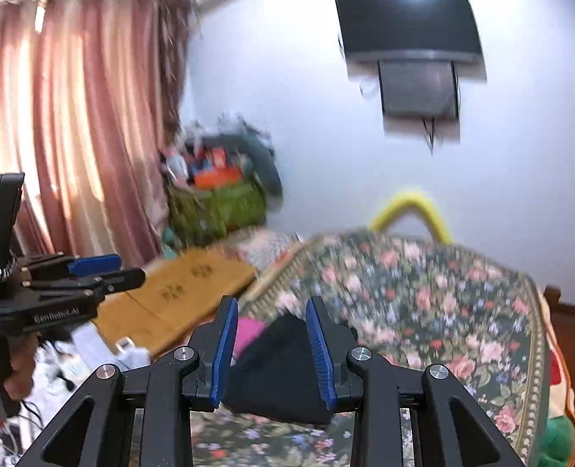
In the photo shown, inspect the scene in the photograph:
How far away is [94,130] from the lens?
3.961ft

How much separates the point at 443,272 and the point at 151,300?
0.844 meters

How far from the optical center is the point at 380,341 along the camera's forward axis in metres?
0.497

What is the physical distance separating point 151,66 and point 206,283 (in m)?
1.725

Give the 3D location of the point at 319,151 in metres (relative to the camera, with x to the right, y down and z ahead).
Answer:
(0.197, -0.493, 1.518)

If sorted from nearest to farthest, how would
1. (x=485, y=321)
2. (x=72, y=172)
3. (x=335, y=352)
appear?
(x=335, y=352) < (x=485, y=321) < (x=72, y=172)

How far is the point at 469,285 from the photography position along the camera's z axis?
1.702ft

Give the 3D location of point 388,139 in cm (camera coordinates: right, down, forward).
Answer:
(54.6, -50.3, 127.0)

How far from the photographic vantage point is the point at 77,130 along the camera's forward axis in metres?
1.116

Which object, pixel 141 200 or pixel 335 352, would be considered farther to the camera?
pixel 141 200

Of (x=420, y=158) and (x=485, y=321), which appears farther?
(x=420, y=158)

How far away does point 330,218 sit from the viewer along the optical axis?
1.662 metres

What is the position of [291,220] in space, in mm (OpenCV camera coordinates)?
(27, -93, 1833)

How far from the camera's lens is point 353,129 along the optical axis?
135.1 centimetres

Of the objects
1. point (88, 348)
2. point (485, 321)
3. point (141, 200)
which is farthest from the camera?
point (141, 200)

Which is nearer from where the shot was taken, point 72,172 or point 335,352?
point 335,352

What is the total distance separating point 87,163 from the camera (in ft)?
3.929

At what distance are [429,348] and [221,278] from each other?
2.084 feet

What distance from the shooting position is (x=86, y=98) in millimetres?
1101

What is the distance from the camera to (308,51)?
4.170 feet

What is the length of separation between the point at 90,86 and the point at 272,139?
4.287 feet

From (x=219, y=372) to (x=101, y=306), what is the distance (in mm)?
866

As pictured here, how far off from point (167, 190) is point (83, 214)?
664 millimetres
